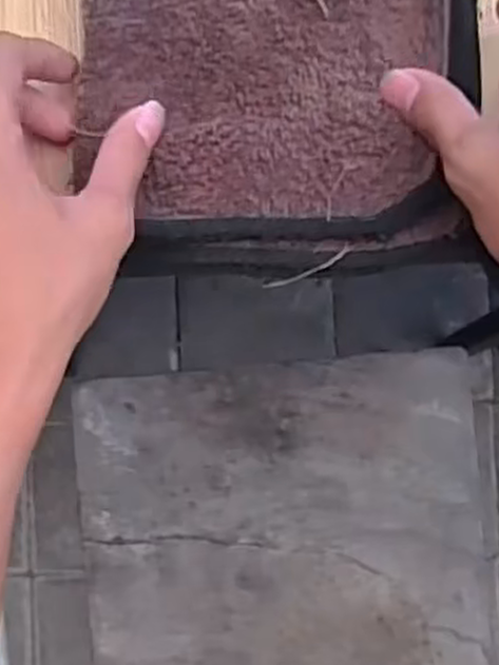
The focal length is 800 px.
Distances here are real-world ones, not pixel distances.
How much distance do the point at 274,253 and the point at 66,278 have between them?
9.6 centimetres

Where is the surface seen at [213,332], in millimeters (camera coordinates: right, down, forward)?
(-51, 4, 1130)

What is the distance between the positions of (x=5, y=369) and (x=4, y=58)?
0.12 m

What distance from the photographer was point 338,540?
1.914ft

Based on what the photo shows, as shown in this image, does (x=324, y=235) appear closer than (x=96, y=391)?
Yes

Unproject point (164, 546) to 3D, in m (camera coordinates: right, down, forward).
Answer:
(-0.064, 0.160, 0.576)

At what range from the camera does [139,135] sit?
1.060ft

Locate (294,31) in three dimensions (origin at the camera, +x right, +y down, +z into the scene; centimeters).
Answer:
(1.7, -11.6, 33.4)

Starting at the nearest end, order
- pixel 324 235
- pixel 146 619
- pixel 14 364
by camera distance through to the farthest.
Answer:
1. pixel 14 364
2. pixel 324 235
3. pixel 146 619

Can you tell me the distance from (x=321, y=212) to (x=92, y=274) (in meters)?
0.10

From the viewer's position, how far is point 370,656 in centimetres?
56.7

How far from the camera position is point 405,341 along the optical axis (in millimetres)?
1114

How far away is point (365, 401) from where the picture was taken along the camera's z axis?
586 mm

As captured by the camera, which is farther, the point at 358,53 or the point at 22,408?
the point at 358,53

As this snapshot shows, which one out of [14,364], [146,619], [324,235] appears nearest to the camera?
[14,364]

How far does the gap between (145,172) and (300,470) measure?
32.1 centimetres

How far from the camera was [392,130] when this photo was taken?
1.082 feet

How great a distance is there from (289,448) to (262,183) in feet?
1.00

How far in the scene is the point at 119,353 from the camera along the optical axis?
1.10 m

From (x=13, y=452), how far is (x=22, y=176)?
0.299ft

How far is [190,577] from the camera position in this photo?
0.57 meters

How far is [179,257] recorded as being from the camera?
0.33 meters

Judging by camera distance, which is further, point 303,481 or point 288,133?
point 303,481
